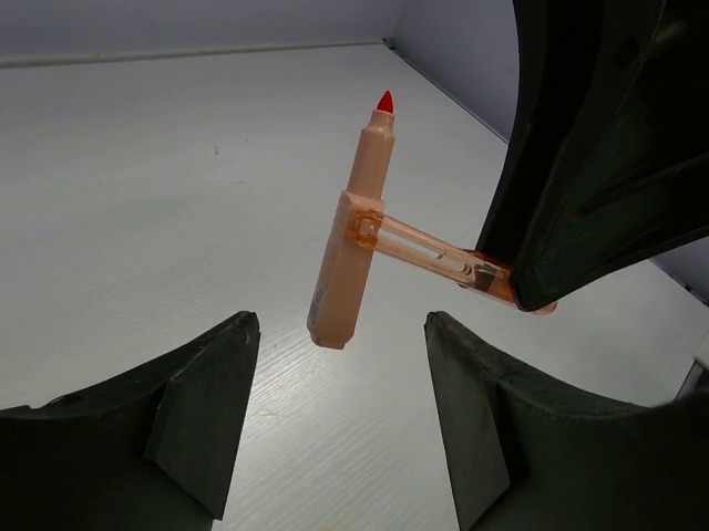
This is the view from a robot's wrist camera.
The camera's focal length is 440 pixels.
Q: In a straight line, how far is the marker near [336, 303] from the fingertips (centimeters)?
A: approximately 1.7 cm
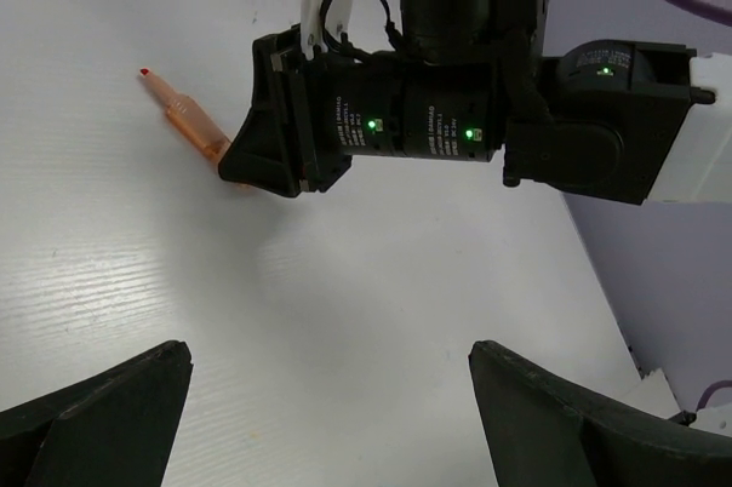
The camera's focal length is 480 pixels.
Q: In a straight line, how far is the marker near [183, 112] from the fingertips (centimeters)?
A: approximately 28.4 cm
